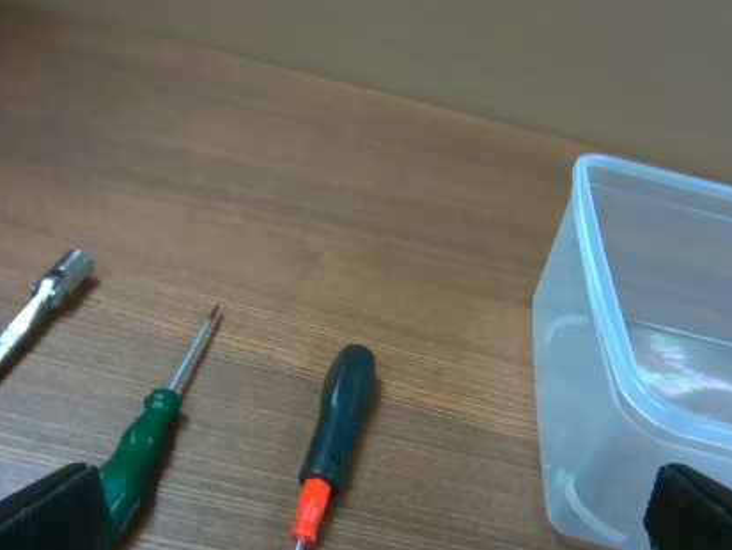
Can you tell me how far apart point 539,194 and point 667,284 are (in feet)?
0.49

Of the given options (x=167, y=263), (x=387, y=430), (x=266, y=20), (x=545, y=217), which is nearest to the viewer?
(x=387, y=430)

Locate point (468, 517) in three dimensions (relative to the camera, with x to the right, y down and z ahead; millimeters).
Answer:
(44, 103, 240)

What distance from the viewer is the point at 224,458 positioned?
0.799 ft

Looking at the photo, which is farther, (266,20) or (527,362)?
(266,20)

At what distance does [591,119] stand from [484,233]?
23.7 centimetres

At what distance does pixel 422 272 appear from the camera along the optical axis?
367 millimetres

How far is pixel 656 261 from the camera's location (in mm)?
345

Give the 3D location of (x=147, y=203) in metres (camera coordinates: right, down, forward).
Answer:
(-0.139, -0.046, 0.374)

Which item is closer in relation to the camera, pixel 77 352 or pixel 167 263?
pixel 77 352

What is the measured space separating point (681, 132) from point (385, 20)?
0.31 m

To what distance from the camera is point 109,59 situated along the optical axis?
1.750ft

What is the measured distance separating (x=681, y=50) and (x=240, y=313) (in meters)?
0.46

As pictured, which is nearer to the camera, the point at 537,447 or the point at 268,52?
the point at 537,447

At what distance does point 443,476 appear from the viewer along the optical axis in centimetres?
25.3

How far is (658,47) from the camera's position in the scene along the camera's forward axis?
0.51 meters

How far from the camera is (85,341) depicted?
0.918 feet

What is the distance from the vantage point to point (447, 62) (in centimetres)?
56.1

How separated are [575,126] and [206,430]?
47.5 centimetres

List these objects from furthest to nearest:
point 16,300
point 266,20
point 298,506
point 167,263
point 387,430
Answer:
point 266,20, point 167,263, point 16,300, point 387,430, point 298,506

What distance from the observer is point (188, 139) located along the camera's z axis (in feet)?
1.47

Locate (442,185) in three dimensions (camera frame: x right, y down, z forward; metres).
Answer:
(0.061, -0.071, 0.458)

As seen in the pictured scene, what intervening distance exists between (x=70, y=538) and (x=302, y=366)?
20.5 cm
